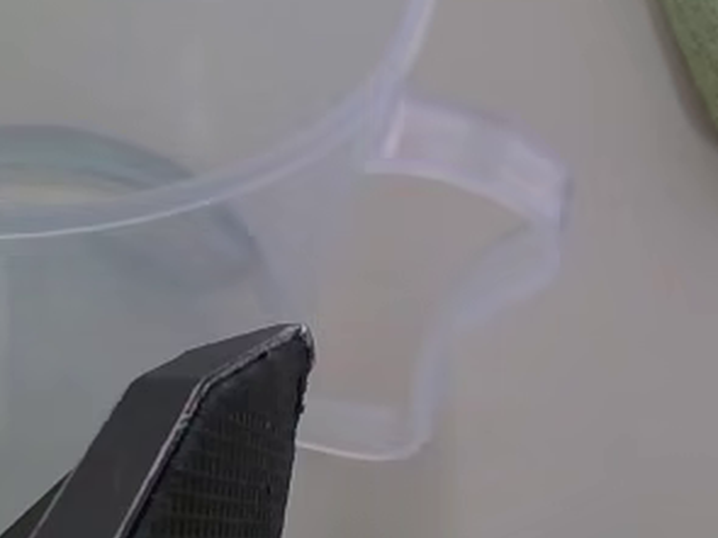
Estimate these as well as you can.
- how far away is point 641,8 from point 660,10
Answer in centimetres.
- 0.9 centimeters.
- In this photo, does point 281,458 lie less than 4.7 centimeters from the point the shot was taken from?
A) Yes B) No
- B
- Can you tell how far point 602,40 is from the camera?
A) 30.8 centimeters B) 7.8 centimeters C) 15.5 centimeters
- A
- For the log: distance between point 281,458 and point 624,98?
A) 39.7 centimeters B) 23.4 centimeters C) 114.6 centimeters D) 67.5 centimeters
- B
